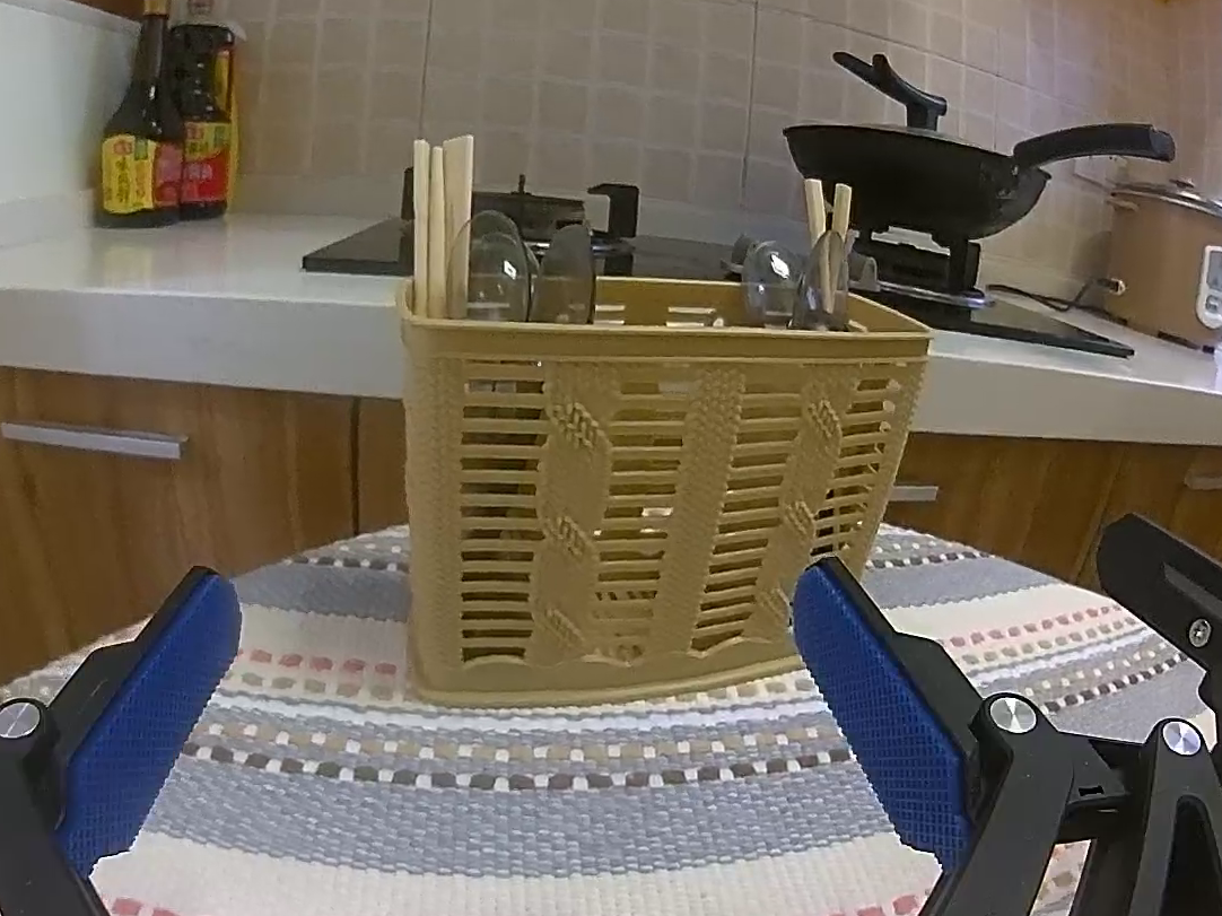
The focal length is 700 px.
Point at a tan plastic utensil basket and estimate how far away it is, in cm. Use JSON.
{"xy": [658, 490], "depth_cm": 21.5}
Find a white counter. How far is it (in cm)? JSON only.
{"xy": [102, 296], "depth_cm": 33.9}
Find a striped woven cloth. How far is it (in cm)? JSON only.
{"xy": [518, 851], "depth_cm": 17.6}
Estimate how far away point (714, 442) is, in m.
0.211
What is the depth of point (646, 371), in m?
0.199
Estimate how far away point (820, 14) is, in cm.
83.4
